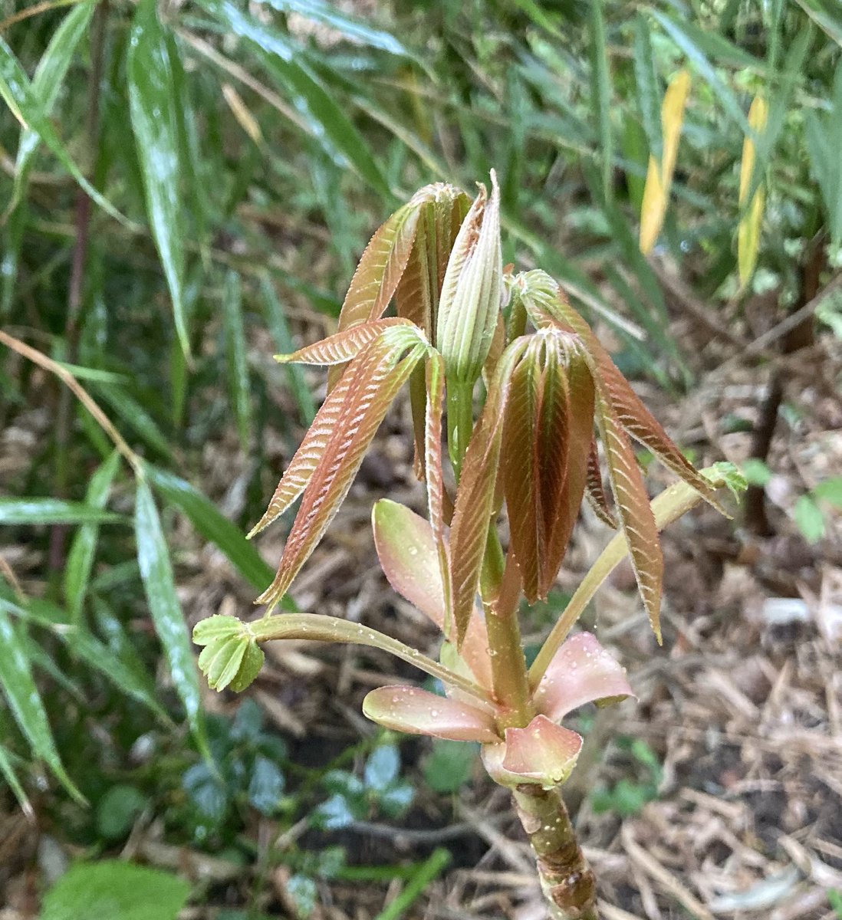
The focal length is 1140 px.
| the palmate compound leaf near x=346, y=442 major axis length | 77 mm |
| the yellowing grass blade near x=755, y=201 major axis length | 106 mm |
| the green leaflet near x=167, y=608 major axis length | 143 mm |
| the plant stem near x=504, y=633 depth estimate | 326 mm |
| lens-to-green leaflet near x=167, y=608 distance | 584 mm |
